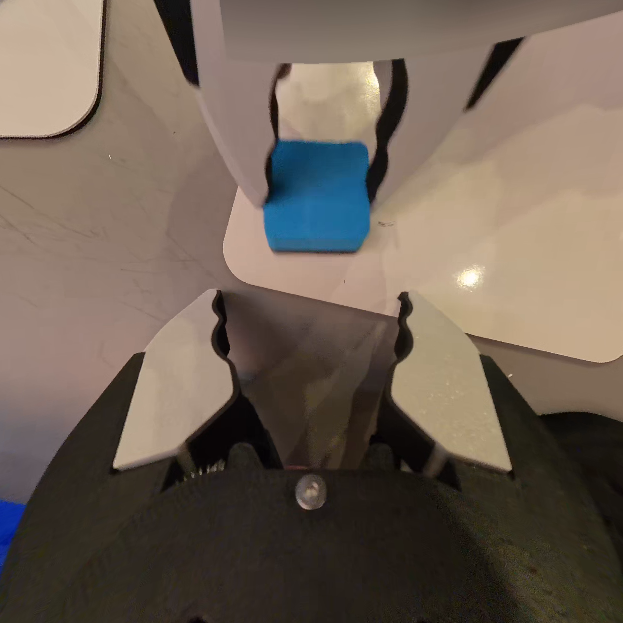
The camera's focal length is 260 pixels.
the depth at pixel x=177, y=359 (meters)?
0.083 m, roughly.

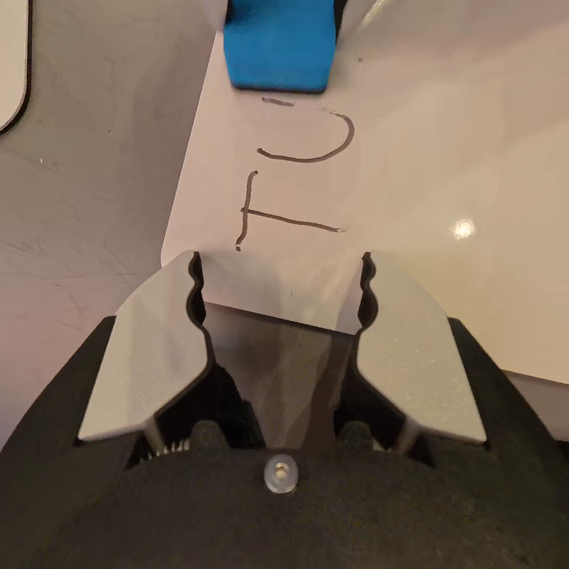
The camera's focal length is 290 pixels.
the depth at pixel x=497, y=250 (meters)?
0.144 m, roughly.

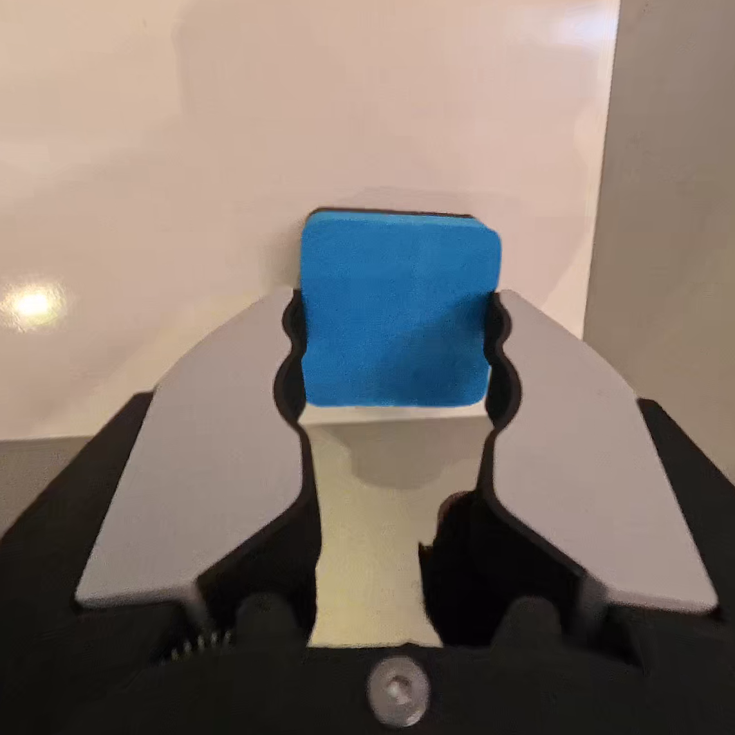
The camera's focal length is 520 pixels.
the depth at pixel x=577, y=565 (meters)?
0.066 m, roughly.

